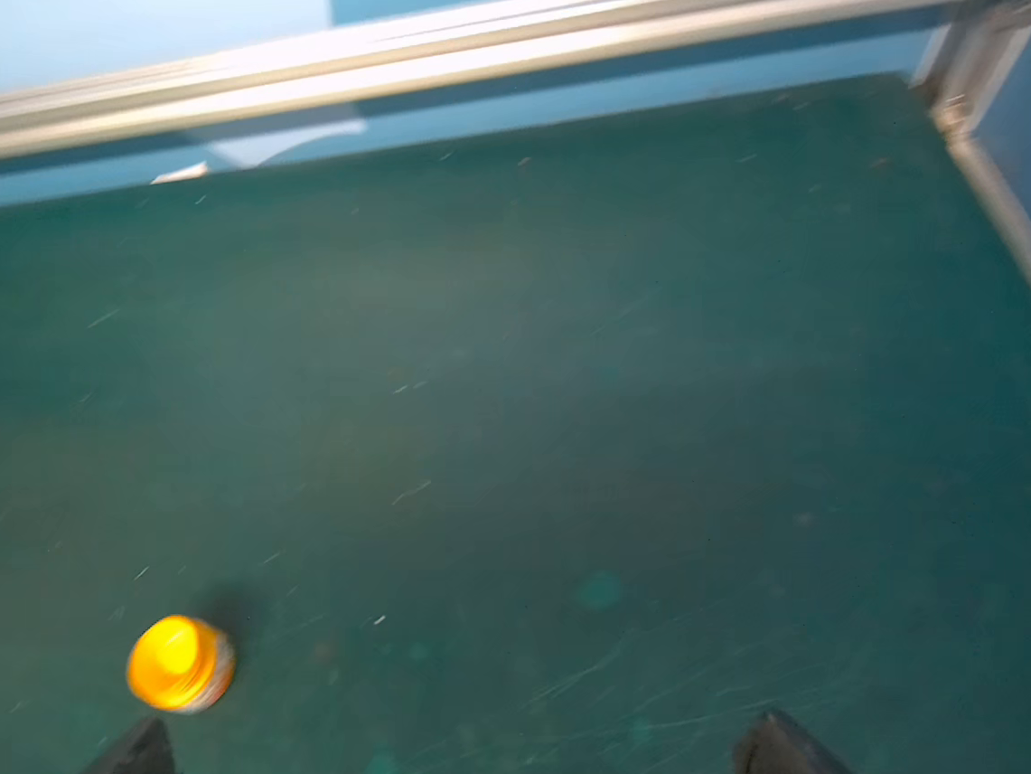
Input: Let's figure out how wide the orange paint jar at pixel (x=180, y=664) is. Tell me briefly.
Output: 0.046 metres wide.
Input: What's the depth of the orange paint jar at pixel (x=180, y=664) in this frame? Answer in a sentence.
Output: The camera is 0.267 metres from the orange paint jar at pixel (x=180, y=664).
